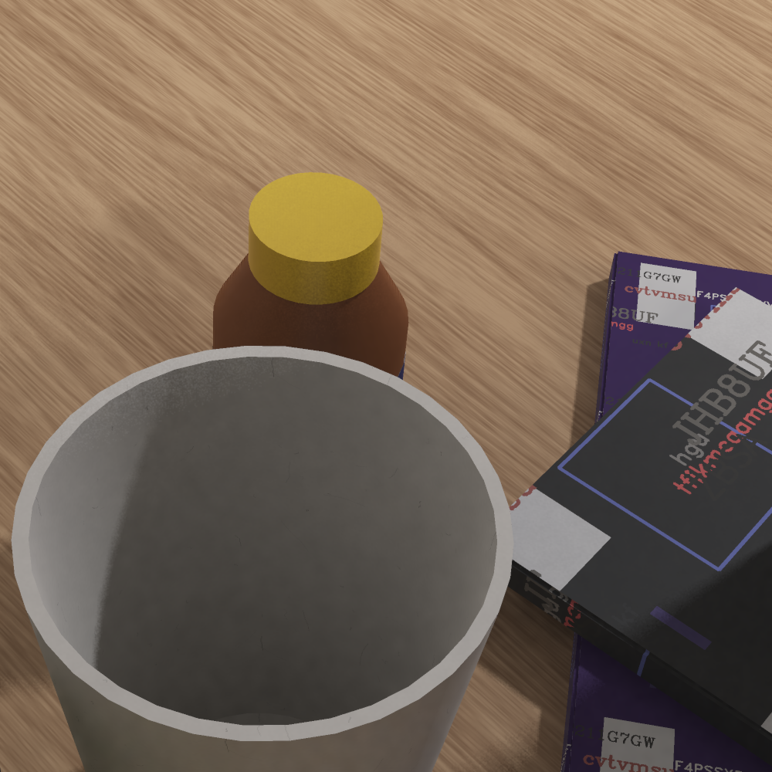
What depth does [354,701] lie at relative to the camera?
0.40 meters

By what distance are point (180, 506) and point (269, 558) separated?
0.03 meters

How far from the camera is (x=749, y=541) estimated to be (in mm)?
436

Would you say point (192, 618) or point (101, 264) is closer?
point (192, 618)

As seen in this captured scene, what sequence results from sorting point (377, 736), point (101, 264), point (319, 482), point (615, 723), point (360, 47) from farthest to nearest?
1. point (360, 47)
2. point (101, 264)
3. point (615, 723)
4. point (319, 482)
5. point (377, 736)

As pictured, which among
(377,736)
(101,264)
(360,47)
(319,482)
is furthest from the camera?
(360,47)

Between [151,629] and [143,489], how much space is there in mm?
41

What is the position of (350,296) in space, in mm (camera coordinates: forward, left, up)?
(389, 8, 20)

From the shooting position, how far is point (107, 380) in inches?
19.17

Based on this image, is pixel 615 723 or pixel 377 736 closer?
pixel 377 736

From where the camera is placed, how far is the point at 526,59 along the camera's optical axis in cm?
60.3

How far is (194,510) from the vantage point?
1.196ft

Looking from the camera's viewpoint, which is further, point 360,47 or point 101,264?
point 360,47

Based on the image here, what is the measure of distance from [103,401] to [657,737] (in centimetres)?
16.0

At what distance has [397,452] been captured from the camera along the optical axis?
347 mm

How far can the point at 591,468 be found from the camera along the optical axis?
1.474 feet

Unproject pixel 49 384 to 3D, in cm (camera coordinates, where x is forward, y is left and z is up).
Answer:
(48.4, 9.4, 0.0)

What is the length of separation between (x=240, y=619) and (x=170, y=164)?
0.21 m

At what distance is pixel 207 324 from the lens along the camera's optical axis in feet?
1.66

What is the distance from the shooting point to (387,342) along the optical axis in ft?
1.31

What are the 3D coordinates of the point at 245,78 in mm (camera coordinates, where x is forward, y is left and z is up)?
(585, 47, 104)

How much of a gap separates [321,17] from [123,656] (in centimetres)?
30.6

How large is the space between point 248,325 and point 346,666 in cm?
8.0
